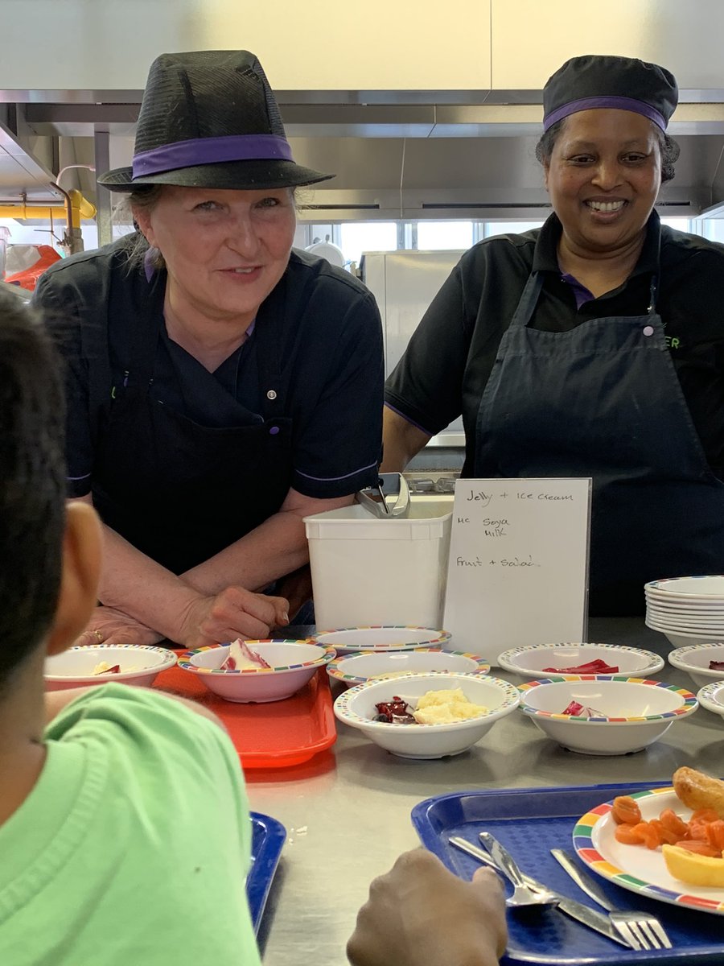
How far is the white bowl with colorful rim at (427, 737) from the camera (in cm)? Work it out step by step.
Opposite edges: (333, 706), (519, 706)
True span ≈ 21.5 cm
Span in the image = 519 − 333 = 186 px
Focal length ≈ 990 px
Distance = focal length × true span ÷ span in the image = 990 × 21.5 ÷ 186 = 114.4 cm
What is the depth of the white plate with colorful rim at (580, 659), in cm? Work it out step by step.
Opposite edges: (496, 662), (663, 659)
True span ≈ 23.5 cm
Span in the image = √((663 − 496)² + (662 − 659)²) = 167 px
Distance = focal length × true span ÷ span in the image = 990 × 23.5 ÷ 167 = 139.3 cm
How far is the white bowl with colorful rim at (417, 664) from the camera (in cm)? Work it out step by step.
Opposite edges: (329, 676), (484, 660)
True span ≈ 21.4 cm
Span in the image = √((484 − 329)² + (676 − 660)²) = 156 px
Distance = focal length × true span ÷ span in the image = 990 × 21.4 ÷ 156 = 135.8 cm
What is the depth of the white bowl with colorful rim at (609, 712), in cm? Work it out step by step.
Opposite edges: (520, 707), (699, 707)
True span ≈ 21.2 cm
Span in the image = 699 − 520 = 179 px
Distance = focal length × true span ÷ span in the image = 990 × 21.2 ÷ 179 = 117.3 cm
